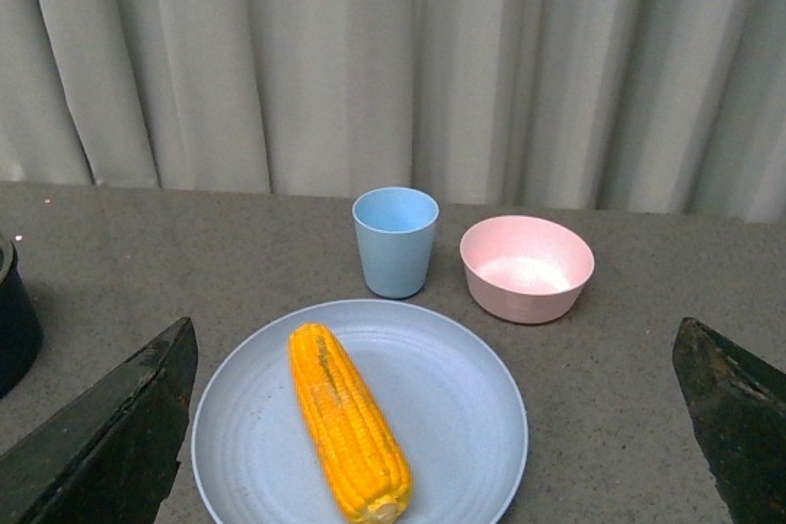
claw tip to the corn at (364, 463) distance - 27cm
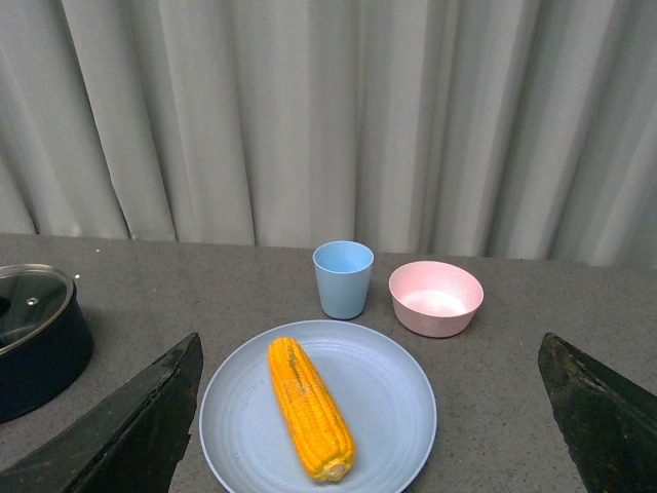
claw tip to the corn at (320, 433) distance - 27cm
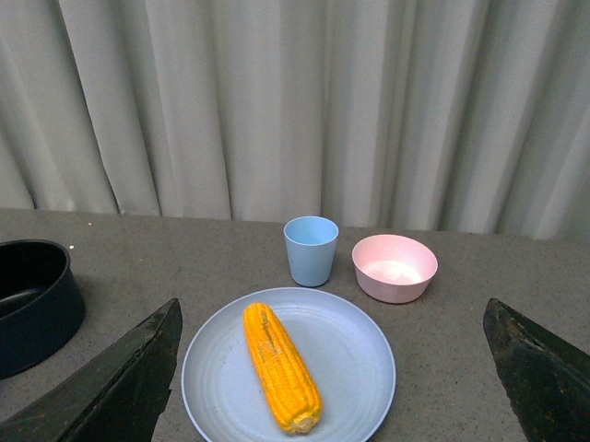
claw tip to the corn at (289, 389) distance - 27cm
